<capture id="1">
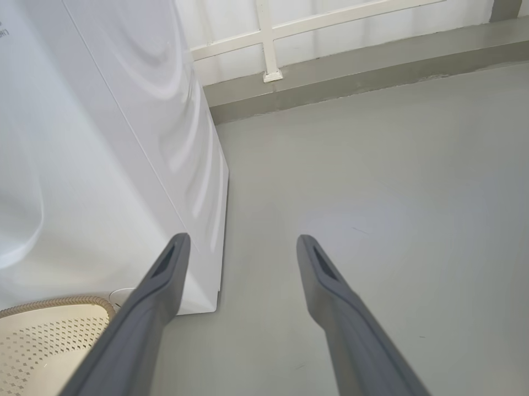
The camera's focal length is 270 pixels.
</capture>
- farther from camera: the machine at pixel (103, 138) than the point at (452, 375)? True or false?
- false
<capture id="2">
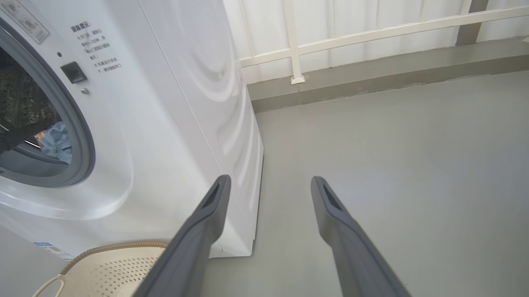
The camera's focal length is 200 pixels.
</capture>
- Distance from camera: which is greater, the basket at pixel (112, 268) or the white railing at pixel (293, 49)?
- the white railing
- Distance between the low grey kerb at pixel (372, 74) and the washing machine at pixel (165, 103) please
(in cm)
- approx. 84.1 cm
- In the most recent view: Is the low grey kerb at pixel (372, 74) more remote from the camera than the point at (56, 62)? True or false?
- true
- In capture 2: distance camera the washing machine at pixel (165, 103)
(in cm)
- approx. 21.6 cm
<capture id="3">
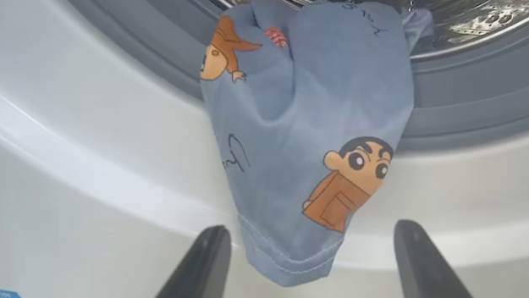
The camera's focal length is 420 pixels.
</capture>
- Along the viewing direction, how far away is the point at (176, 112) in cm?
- approx. 20.4 cm
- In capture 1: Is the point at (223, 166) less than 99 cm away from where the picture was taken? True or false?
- true
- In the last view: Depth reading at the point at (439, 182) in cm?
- approx. 21.0 cm
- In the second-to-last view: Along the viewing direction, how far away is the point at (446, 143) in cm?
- approx. 52.3 cm
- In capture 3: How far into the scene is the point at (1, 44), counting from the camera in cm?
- approx. 19.4 cm
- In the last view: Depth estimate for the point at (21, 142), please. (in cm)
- approx. 21.3 cm
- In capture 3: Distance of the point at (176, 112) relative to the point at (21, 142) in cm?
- approx. 7.6 cm
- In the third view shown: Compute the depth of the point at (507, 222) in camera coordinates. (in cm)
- approx. 21.9 cm
